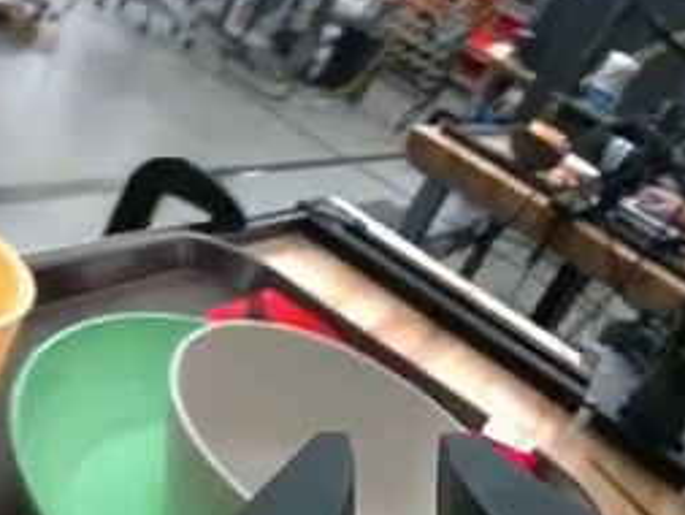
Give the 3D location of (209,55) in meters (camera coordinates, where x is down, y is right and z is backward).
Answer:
(-1.218, -0.811, -5.444)

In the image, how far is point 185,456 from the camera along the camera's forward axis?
1.070 ft

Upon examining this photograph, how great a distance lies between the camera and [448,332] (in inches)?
31.83

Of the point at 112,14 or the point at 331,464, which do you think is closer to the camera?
the point at 331,464

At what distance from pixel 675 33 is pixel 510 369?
120.39 inches

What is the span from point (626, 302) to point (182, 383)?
161.5 centimetres

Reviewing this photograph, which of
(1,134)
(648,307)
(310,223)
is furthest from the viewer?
(1,134)

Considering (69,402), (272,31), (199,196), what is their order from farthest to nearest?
1. (272,31)
2. (199,196)
3. (69,402)

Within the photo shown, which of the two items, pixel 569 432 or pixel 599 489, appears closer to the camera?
pixel 599 489

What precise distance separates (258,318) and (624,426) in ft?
1.18

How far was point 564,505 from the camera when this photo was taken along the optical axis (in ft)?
0.27

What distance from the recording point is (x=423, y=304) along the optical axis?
32.51 inches

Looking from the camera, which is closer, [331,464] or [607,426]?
[331,464]

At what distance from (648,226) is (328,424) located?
5.435ft

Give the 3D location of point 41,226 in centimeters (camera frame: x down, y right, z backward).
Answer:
(-9.7, -97.9, -285.1)

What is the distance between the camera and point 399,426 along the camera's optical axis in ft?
1.45

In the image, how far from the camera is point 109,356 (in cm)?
42.7

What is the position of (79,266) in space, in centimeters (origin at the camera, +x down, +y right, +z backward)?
(0.6, -15.8, -52.6)

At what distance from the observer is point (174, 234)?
2.072 ft

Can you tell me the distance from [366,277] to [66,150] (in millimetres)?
2914

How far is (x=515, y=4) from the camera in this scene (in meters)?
5.00

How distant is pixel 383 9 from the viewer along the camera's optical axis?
5187 mm

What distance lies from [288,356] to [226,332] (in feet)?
0.15
